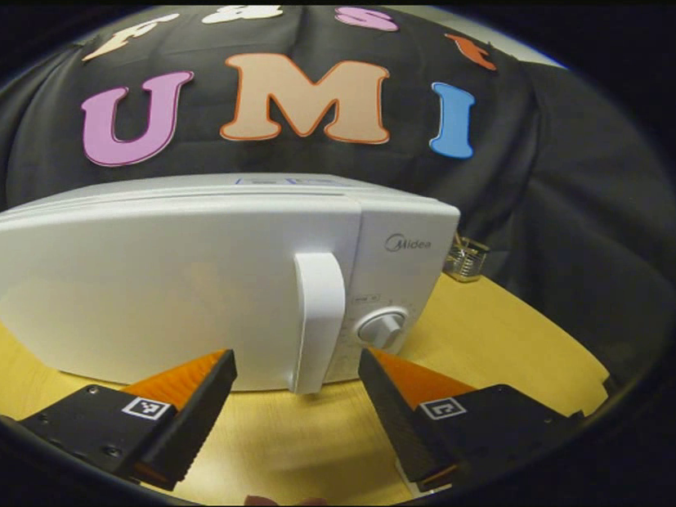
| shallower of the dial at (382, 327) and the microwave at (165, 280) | The microwave |
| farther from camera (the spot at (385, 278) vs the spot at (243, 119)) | The spot at (243, 119) |
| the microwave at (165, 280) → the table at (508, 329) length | 50.2 centimetres |
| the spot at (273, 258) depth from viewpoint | 14.6 centimetres |
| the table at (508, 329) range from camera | 37.7 centimetres |
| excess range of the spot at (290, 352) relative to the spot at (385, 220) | 3.6 centimetres |
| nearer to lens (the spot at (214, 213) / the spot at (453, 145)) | The spot at (214, 213) |
